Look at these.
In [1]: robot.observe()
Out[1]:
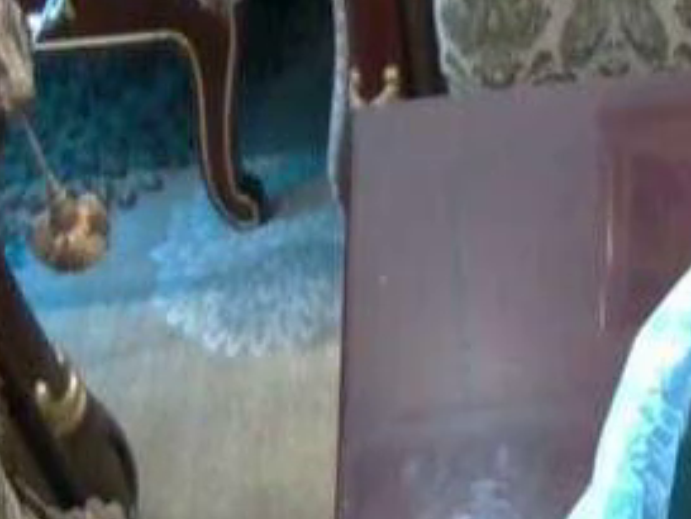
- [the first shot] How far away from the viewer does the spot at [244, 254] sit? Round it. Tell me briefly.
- About 1.6 m from the camera.
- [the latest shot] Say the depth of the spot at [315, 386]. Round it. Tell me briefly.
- Maybe 1.4 m.
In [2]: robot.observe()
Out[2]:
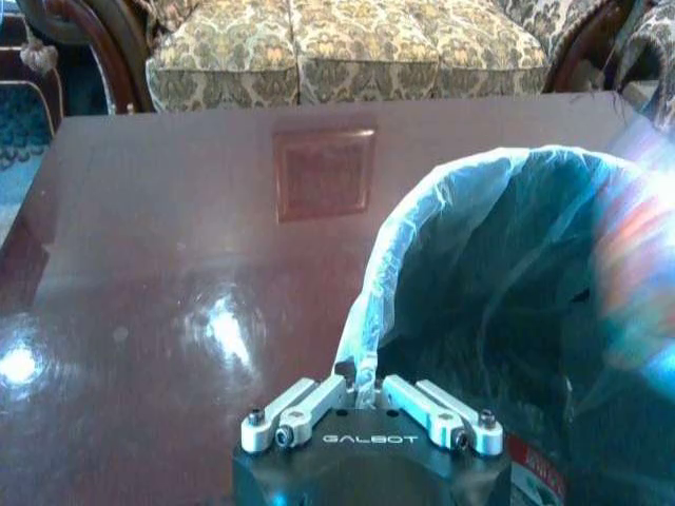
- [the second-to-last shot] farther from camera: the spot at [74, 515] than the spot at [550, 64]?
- No
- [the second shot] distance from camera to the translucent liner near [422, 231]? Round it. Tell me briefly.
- Somewhere near 0.2 m.
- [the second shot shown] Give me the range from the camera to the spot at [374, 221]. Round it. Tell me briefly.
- Looks like 0.7 m.
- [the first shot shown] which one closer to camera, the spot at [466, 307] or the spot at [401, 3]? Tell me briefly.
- The spot at [466, 307].
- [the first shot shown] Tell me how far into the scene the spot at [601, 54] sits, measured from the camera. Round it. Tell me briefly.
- Depth: 1.2 m.
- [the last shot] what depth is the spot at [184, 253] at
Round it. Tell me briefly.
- 0.6 m from the camera.
